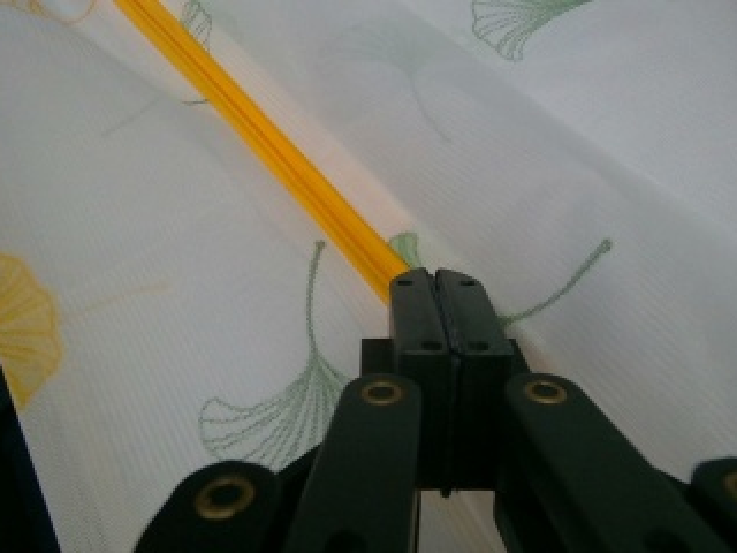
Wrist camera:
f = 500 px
Prompt: What is the depth value of point (712, 243) (m)? Answer in a sentence.
Response: Looking through the camera, point (712, 243) is about 0.127 m away.

Prompt: What is the depth value of the visible orange zipper at (256, 139) (m)? Answer in a sentence.
Response: Looking through the camera, the visible orange zipper at (256, 139) is about 0.164 m away.

Prompt: What is the depth value of point (226, 35) (m)? Answer in a sentence.
Response: Looking through the camera, point (226, 35) is about 0.187 m away.

Prompt: What is the depth value of point (61, 44) (m)? Answer in a sentence.
Response: Looking through the camera, point (61, 44) is about 0.196 m away.

Prompt: What is the depth value of point (597, 298) (m)? Answer in a sentence.
Response: Looking through the camera, point (597, 298) is about 0.115 m away.

Prompt: What is the depth value of point (652, 349) (m)? Answer in a sentence.
Response: Looking through the camera, point (652, 349) is about 0.103 m away.

